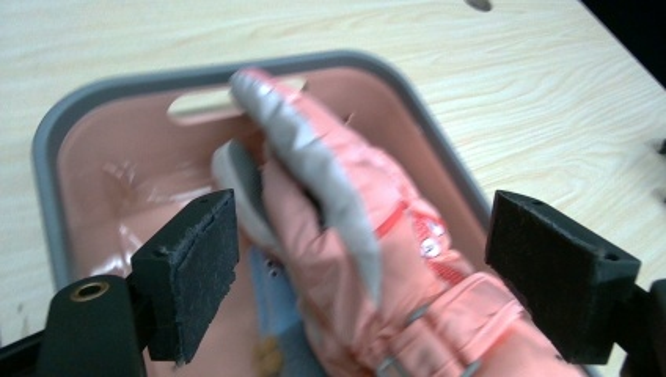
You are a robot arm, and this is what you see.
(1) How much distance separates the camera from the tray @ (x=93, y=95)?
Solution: 16.2 centimeters
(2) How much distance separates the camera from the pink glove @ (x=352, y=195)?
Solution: 14.3 centimeters
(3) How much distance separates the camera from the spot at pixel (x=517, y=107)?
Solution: 39.1 centimeters
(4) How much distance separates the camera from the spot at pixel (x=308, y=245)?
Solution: 15.2 centimeters
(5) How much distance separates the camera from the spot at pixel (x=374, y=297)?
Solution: 14.4 centimeters
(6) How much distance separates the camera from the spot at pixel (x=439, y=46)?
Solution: 39.8 centimeters
